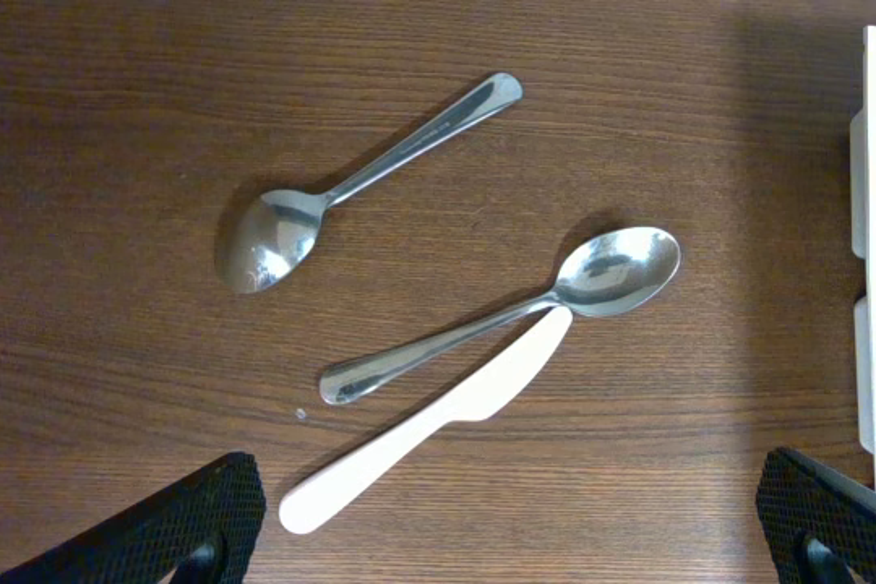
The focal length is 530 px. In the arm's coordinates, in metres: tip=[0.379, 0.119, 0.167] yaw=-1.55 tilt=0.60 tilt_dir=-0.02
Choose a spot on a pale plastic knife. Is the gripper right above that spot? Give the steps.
Pale plastic knife: at (474, 399)
Spot straight below the gripper: (502, 407)
Gap right in the picture ≈ -0.014 m
Gap up in the picture ≈ 0.003 m
Picture right, in the arm's axes = (cos(yaw), sin(yaw)) = (cos(-1.55), sin(-1.55)) = (0.021, -1.000)
Picture up, in the arm's axes = (-sin(yaw), cos(yaw)) = (1.000, 0.021)
Move = gap right * picture right + gap up * picture up = -0.014 * (0.021, -1.000) + 0.003 * (1.000, 0.021) = (0.003, 0.014) m
New position = tip + move = (0.379, 0.119) + (0.003, 0.014) = (0.382, 0.133) m
Distance to move = sqrt(0.003^2 + 0.014^2) = 0.014 m
Lined up (within 0.02 m)? 0.014 < 0.02, so yes
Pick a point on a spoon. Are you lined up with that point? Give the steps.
Spoon: at (622, 266)
Spot straight below the gripper: (502, 407)
Gap right in the picture ≈ 0.063 m
Gap up in the picture ≈ 0.074 m
Picture right, in the arm's axes = (cos(yaw), sin(yaw)) = (cos(-1.55), sin(-1.55)) = (0.021, -1.000)
Picture up, in the arm's axes = (-sin(yaw), cos(yaw)) = (1.000, 0.021)
Move = gap right * picture right + gap up * picture up = 0.063 * (0.021, -1.000) + 0.074 * (1.000, 0.021) = (0.075, -0.061) m
New position = tip + move = (0.379, 0.119) + (0.075, -0.061) = (0.454, 0.058) m
Distance to move = sqrt(0.075^2 + (-0.061)^2) = 0.097 m
Lined up (within 0.02 m)? 0.097 >= 0.02, so no
